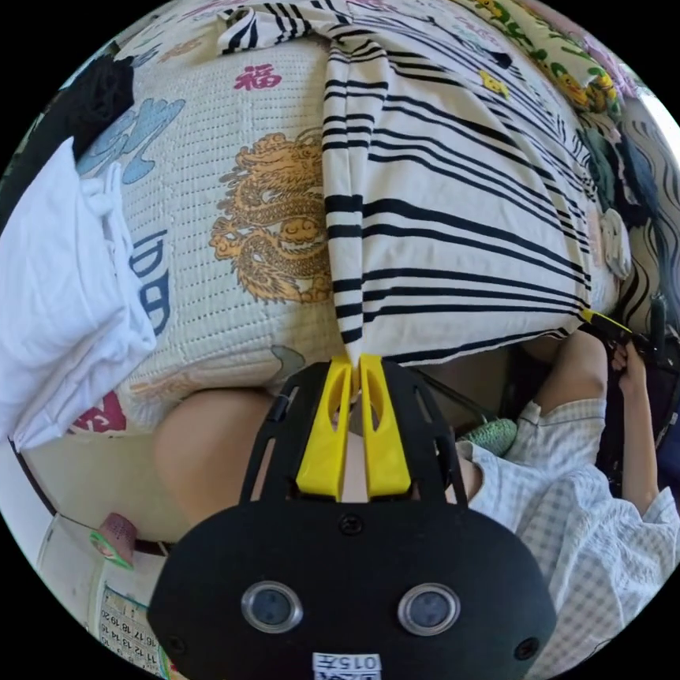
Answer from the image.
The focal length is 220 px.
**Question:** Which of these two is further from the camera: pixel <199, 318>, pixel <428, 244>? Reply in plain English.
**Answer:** Looks like pixel <428, 244>.

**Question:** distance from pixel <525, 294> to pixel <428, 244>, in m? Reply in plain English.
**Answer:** About 0.240 metres apart.

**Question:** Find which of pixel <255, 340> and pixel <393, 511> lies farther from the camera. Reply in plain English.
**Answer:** It would be pixel <255, 340>.

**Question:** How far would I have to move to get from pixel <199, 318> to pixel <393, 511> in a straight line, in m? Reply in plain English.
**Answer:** Approximately 0.229 metres.

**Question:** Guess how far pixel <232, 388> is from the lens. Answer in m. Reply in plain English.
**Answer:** 0.247 metres.

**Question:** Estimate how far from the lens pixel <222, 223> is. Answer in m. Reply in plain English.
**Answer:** The camera is 0.195 metres from pixel <222, 223>.

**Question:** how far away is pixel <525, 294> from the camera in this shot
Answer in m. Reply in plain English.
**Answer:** Depth: 0.314 metres.

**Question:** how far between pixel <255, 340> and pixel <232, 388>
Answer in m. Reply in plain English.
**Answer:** The distance is about 0.077 metres.

